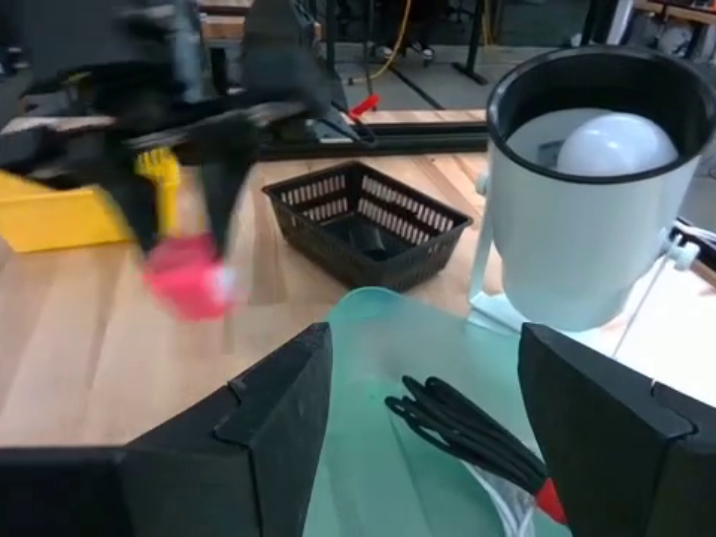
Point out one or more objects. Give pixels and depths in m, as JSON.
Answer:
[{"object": "black basket", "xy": [364, 223], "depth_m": 0.483}]

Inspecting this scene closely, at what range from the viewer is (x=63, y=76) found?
219 mm

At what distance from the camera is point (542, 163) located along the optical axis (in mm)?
310

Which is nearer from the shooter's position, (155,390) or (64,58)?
(64,58)

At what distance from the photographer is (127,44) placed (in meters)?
0.218

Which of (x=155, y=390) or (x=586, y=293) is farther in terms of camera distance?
(x=155, y=390)

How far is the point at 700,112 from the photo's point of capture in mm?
223

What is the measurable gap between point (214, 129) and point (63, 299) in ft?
0.729

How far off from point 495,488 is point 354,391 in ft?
0.349

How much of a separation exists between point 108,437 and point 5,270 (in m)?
0.215

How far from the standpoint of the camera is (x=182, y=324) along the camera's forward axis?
36.7 cm

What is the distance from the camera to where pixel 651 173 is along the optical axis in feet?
0.665

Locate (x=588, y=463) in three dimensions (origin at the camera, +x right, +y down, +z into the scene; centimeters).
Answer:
(3.6, 3.1, 7.4)

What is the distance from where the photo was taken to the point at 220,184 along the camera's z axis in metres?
0.276

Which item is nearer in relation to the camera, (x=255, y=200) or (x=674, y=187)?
(x=674, y=187)

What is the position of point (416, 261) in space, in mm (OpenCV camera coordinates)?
(47, -5, 385)

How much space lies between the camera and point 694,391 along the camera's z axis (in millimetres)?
327

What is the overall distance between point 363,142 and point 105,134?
0.407 metres
